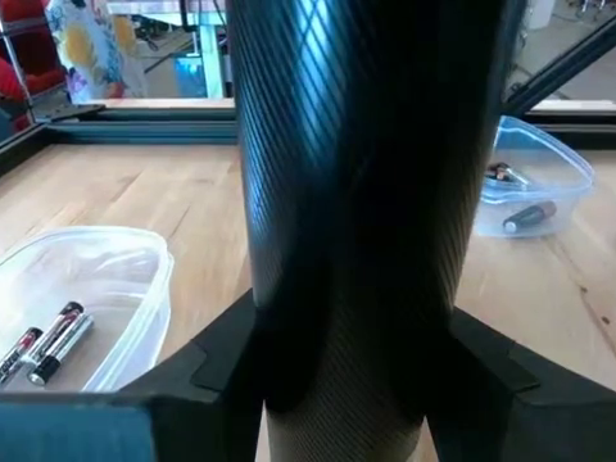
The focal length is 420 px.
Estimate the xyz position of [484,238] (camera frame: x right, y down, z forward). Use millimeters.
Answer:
(135, 5, 321)

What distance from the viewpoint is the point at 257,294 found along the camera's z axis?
0.077 metres

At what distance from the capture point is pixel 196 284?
0.280 m

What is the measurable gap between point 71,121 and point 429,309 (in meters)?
0.560

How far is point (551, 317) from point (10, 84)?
105.81 inches

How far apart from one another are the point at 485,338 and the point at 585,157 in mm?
462

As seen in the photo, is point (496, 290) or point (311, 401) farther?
point (496, 290)

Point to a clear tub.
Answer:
[146, 289]

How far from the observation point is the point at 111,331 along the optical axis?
24.3 cm

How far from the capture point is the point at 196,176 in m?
0.414

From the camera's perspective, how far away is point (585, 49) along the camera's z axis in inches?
16.51

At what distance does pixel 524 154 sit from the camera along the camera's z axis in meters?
0.403

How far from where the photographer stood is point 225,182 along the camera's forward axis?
0.403 meters

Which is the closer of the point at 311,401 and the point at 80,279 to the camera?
the point at 311,401

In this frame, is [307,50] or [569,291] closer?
[307,50]

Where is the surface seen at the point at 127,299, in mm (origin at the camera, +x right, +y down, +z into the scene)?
(-118, 45, 267)

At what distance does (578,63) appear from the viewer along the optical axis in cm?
42.4

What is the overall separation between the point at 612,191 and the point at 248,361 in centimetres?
42.6
